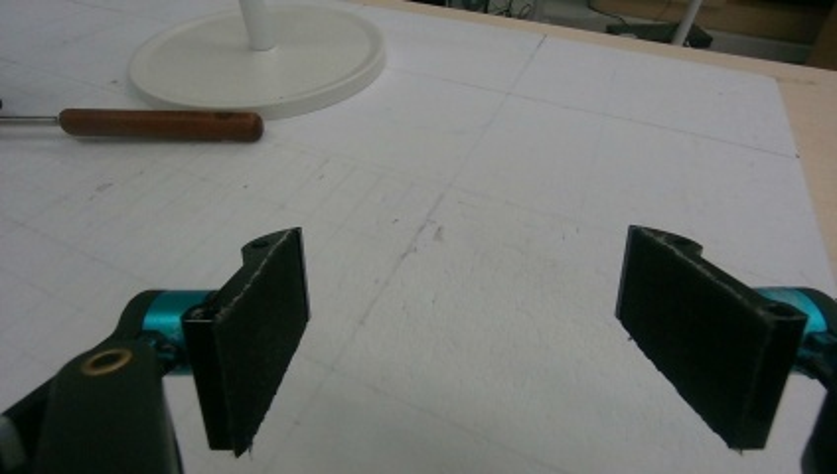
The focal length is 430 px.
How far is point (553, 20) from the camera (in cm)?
217.6
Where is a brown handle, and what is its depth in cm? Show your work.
Position in the image: (85, 123)
Edges: (59, 121), (261, 127)
Apparent span = √((261 − 59)² + (127 − 121)²) = 202 px
True span ≈ 12.5 cm
Distance from the camera = focal length × true span ÷ apparent span = 430 × 12.5 ÷ 202 = 26.6 cm
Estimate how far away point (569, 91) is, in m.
0.34
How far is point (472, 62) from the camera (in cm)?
37.2
